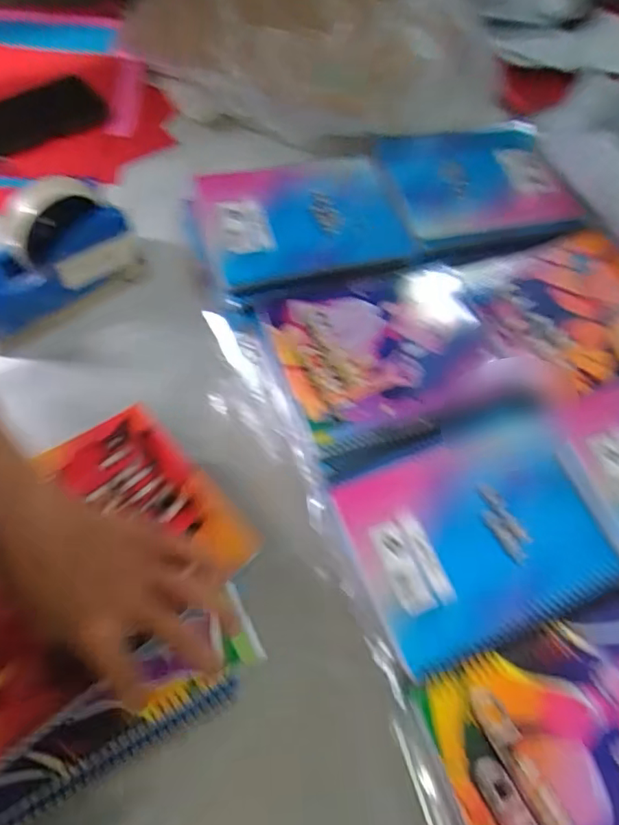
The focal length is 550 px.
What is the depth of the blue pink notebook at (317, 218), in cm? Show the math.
Edge pixels: (200, 238), (393, 201)
Actual span ≈ 19.9 cm
Apparent span = √((393 − 200)² + (238 − 201)²) = 197 px
Depth = focal length × actual span / apparent span = 550 × 19.9 / 197 = 55.6 cm
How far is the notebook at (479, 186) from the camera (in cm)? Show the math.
Edge pixels: (375, 149), (585, 214)
Actual span ≈ 24.3 cm
Apparent span = √((585 − 375)² + (214 − 149)²) = 220 px
Depth = focal length × actual span / apparent span = 550 × 24.3 / 220 = 60.8 cm
